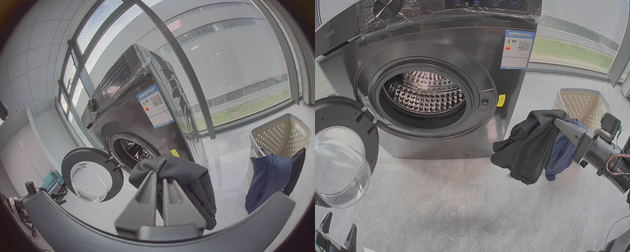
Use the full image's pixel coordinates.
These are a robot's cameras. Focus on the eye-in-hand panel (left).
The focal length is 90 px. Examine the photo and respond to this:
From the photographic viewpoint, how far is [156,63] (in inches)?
8.94

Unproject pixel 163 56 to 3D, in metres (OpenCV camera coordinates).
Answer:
(0.062, -0.736, 0.747)

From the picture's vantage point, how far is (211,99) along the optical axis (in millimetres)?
844

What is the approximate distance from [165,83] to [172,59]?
0.755 metres

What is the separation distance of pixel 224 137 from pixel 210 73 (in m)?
0.712

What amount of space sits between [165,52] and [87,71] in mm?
1555

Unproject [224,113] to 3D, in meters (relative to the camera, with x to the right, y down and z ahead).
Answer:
(0.800, -0.147, 0.852)

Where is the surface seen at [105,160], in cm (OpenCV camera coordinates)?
(-33.6, 22.3, 47.2)

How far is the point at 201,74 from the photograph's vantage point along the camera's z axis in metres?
0.754

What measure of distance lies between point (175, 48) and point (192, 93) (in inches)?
18.55

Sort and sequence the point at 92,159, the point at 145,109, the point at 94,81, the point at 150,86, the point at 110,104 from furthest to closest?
the point at 94,81 > the point at 92,159 > the point at 110,104 > the point at 145,109 > the point at 150,86

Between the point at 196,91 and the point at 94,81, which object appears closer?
the point at 196,91

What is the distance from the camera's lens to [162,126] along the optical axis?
0.250 metres

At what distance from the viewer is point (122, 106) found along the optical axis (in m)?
0.267

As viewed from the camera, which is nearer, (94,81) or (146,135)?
(146,135)

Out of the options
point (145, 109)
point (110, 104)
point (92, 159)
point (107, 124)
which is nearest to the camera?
point (145, 109)

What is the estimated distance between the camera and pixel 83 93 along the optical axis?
1.427m

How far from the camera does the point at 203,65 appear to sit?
70.3 cm

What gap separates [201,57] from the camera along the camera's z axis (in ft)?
2.176

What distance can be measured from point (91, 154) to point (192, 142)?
0.572 m

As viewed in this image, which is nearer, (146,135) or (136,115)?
(136,115)

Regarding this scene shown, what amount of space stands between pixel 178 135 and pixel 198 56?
924 millimetres

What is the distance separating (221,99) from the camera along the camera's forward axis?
0.801m
